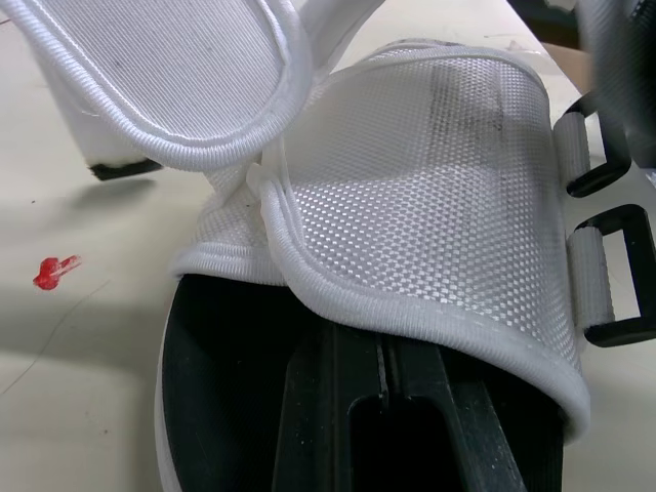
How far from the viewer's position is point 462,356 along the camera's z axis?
6.1cm

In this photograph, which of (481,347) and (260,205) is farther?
(260,205)

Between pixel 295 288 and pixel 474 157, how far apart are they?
4.7cm

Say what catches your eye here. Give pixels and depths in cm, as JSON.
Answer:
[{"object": "black sole", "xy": [224, 379], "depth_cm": 9.4}]

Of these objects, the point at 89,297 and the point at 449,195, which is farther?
the point at 89,297

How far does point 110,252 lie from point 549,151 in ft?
0.440

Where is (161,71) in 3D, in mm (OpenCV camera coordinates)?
(-29, -30, 70)

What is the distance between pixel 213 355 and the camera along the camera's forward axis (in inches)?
3.80

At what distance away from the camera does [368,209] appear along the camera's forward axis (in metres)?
0.076

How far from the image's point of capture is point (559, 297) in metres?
0.079

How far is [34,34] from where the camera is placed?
0.066m

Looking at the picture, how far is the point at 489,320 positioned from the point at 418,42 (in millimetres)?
81

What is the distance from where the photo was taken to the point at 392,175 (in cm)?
8.1

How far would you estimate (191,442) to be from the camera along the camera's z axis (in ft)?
0.278

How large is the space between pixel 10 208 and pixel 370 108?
0.129 m

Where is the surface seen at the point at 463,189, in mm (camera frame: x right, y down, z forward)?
(25, -11, 77)

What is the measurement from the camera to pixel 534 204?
0.281 ft

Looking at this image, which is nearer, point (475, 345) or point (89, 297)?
point (475, 345)
